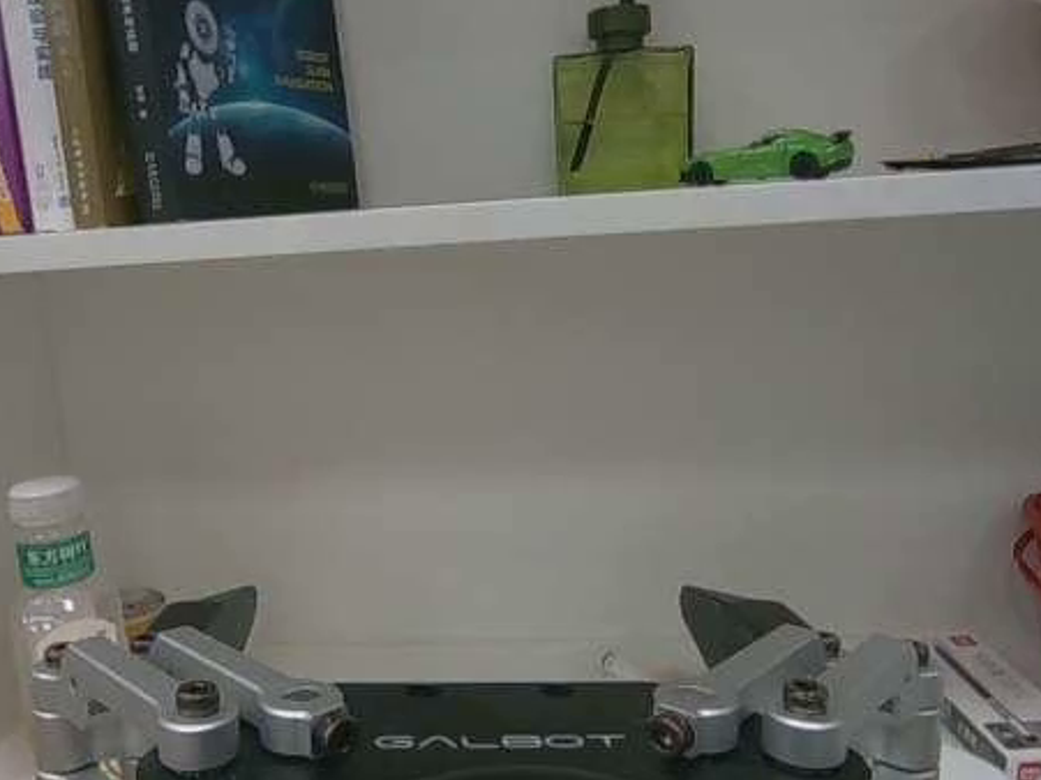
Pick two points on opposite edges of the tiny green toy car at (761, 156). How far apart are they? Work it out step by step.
Real size ~ 7.4 cm
Edges: (692, 162), (855, 150)
Apparent size = sqrt((855 - 692)**2 + (162 - 150)**2) = 163 px
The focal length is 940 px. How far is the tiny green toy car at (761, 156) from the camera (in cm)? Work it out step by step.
Distance from the camera = focal length * real size / apparent size = 940 * 7.4 / 163 = 42.7 cm
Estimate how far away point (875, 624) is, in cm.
70.9
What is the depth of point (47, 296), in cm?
71.3
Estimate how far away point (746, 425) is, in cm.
68.6
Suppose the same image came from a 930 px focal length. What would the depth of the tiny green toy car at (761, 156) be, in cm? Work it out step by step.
Distance from the camera = focal length * real size / apparent size = 930 * 7.4 / 163 = 42.2 cm
